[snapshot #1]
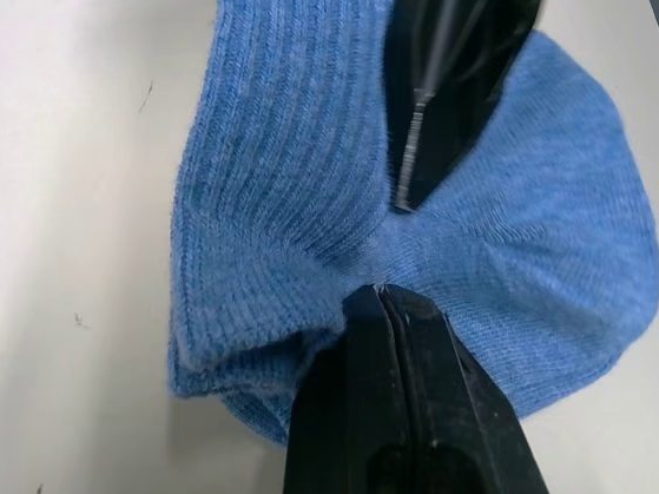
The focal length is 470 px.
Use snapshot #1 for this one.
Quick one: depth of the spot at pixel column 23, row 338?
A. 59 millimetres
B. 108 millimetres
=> B
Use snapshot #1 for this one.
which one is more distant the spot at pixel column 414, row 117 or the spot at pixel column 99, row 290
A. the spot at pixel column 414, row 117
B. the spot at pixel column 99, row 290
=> B
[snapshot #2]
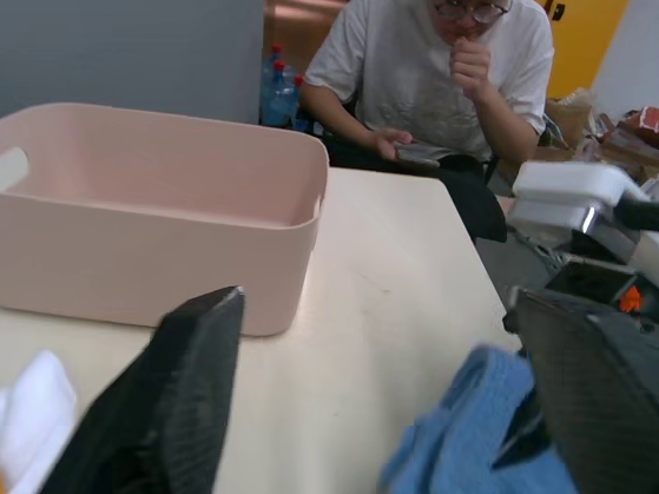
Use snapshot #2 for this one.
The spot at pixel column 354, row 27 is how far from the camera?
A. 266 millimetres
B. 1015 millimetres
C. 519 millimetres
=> B
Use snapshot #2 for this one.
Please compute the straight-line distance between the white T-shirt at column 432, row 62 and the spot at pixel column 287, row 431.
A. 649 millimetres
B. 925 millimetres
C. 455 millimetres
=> B
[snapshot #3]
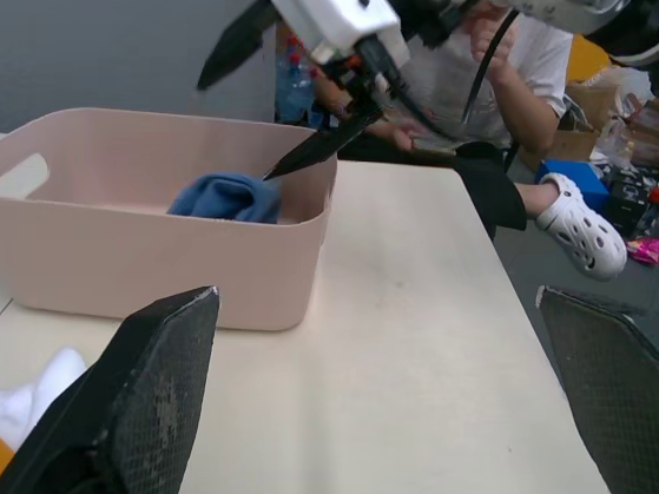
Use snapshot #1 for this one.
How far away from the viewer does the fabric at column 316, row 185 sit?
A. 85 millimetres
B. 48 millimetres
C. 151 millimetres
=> A
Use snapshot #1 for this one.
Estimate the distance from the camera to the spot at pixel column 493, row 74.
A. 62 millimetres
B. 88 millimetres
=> B
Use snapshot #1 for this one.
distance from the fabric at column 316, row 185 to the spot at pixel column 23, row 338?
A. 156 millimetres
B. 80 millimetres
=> B
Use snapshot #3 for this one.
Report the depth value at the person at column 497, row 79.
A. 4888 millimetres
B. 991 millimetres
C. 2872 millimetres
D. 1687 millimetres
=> B
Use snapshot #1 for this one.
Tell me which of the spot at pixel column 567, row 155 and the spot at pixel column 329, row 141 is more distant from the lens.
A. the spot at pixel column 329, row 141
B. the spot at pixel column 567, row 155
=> B
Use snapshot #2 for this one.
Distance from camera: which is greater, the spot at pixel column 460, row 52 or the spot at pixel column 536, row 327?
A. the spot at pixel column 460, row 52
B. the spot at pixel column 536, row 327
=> A
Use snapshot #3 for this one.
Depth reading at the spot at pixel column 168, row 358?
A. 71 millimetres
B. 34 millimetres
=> A
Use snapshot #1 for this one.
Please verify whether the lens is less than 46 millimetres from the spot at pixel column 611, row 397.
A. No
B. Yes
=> A
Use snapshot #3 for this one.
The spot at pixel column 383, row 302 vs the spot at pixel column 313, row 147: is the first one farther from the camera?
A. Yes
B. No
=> A
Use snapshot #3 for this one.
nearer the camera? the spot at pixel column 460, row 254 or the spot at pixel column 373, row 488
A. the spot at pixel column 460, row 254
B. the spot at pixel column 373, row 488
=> B
